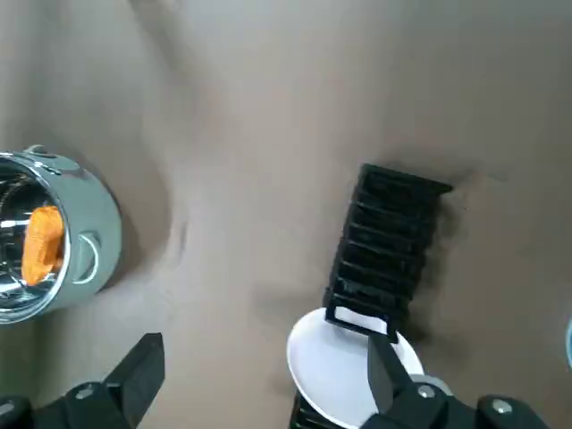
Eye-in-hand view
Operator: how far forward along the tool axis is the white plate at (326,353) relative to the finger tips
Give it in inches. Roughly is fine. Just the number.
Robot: 12
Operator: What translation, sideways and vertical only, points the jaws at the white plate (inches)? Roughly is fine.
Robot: 2 right and 7 down
